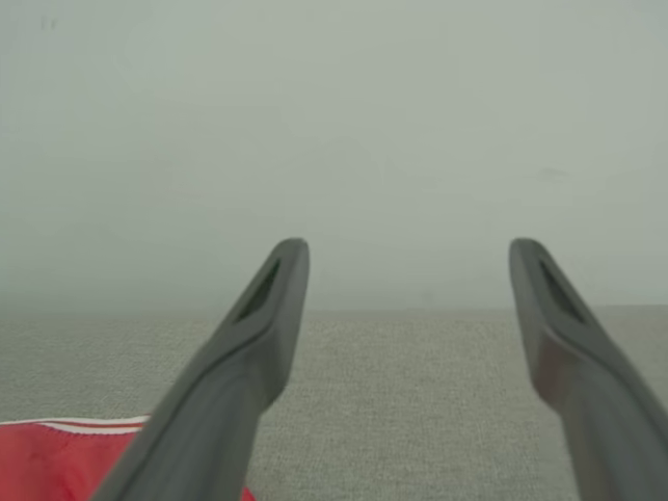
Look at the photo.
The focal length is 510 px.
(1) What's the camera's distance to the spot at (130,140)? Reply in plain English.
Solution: From the viewpoint of this photo, the spot at (130,140) is 611 mm away.
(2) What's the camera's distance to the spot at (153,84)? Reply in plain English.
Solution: From the viewpoint of this photo, the spot at (153,84) is 581 mm away.
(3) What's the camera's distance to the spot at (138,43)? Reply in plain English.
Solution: From the viewpoint of this photo, the spot at (138,43) is 565 mm away.
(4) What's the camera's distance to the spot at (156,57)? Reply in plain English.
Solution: From the viewpoint of this photo, the spot at (156,57) is 568 mm away.
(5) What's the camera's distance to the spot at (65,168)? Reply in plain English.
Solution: From the viewpoint of this photo, the spot at (65,168) is 640 mm away.
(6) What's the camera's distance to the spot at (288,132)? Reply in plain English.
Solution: From the viewpoint of this photo, the spot at (288,132) is 575 mm away.
